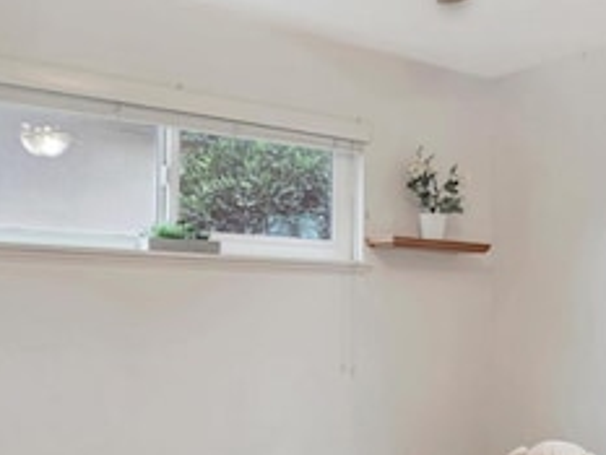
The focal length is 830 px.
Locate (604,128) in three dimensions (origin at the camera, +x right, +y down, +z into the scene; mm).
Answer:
(1392, -448, 3780)

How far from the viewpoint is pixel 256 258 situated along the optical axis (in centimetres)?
355

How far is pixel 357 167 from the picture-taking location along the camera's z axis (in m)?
3.92

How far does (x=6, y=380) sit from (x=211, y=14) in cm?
165

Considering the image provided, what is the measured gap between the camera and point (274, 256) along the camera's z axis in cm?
365

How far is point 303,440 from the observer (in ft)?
11.8

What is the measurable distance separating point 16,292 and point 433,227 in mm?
1873

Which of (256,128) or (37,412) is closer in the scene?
(37,412)

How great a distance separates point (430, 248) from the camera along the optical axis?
3935 millimetres

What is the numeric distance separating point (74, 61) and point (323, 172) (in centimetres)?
118

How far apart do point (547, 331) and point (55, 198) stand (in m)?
2.28

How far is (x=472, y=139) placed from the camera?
430cm

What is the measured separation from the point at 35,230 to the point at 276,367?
1106mm

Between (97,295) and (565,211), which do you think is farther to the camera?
(565,211)

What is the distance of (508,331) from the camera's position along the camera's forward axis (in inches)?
163

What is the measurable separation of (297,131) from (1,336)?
4.90 ft

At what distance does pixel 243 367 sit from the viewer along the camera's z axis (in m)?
3.50

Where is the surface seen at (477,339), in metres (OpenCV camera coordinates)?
(0.91, 0.58, 4.19)

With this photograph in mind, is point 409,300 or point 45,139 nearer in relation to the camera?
point 45,139

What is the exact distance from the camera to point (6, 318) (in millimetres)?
3044

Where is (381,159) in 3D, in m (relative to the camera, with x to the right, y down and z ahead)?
(0.38, -0.31, 3.99)
